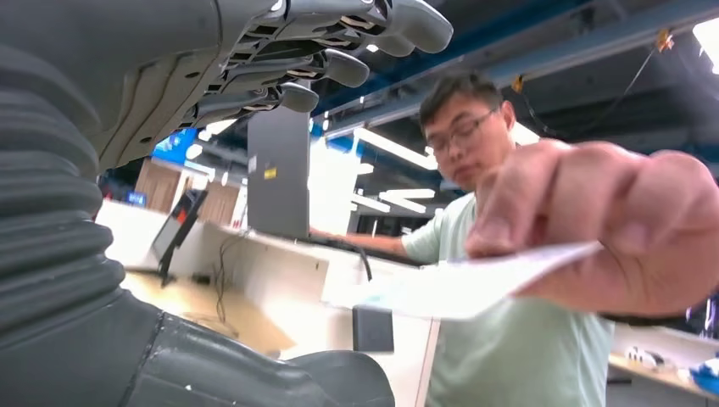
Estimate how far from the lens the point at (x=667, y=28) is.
I'd say 170 cm.
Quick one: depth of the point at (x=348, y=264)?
Approximately 49 cm.
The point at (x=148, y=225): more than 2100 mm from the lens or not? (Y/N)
N
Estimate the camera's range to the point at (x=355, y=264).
I'd say 49 cm.
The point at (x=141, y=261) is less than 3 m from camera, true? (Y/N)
Y
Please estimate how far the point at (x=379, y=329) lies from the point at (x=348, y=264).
Roughly 9 cm.
